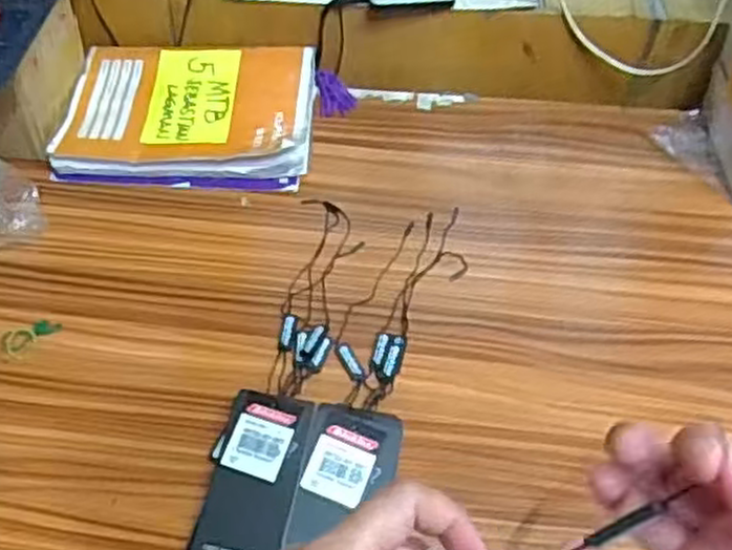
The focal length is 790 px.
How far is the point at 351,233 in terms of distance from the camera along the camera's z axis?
59.1cm

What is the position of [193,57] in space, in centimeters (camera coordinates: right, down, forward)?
(-15.3, -19.3, 68.0)

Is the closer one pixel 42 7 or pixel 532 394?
pixel 532 394

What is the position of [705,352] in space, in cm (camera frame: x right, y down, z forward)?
(21.5, 4.9, 53.2)

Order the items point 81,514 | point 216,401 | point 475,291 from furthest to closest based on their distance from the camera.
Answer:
point 475,291 → point 216,401 → point 81,514

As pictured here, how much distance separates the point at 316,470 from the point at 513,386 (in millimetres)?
139

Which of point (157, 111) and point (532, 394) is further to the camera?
point (157, 111)

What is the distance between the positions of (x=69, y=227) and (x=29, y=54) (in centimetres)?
13.6

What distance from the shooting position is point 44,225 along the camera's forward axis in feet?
1.900

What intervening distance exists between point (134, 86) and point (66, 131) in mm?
73

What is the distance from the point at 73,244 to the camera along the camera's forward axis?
1.897 ft

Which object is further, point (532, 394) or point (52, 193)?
point (52, 193)

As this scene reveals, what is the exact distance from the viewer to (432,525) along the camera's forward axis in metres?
0.284

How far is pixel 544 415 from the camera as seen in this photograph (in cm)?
49.7

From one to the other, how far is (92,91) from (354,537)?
0.511m

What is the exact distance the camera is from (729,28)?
0.631 m

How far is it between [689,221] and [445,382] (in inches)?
9.22

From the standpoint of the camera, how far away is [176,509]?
0.455 metres

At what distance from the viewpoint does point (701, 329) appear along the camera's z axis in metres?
0.543

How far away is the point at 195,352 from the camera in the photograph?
52.0cm

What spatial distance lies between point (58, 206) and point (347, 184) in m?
0.226

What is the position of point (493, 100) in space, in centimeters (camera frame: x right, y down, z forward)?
(11.0, -15.2, 69.4)

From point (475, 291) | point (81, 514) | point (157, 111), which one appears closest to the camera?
point (81, 514)
